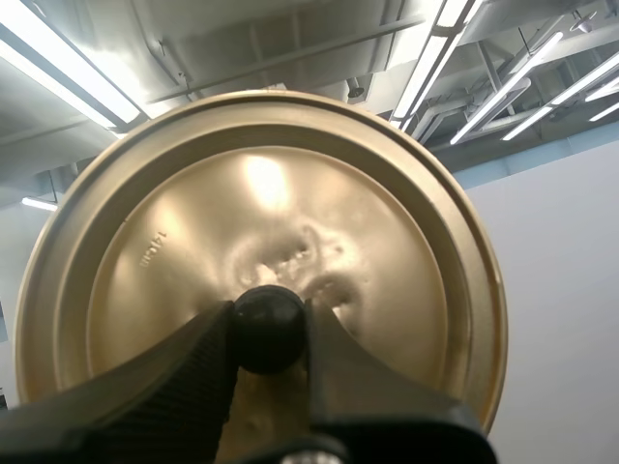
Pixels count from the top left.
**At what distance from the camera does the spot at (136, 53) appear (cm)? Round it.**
214 centimeters

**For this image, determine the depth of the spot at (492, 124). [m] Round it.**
4.90 meters

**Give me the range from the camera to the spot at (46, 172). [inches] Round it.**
143 inches

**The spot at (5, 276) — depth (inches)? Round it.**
147 inches

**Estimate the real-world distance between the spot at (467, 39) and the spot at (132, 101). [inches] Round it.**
93 inches

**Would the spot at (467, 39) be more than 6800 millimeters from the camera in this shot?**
no

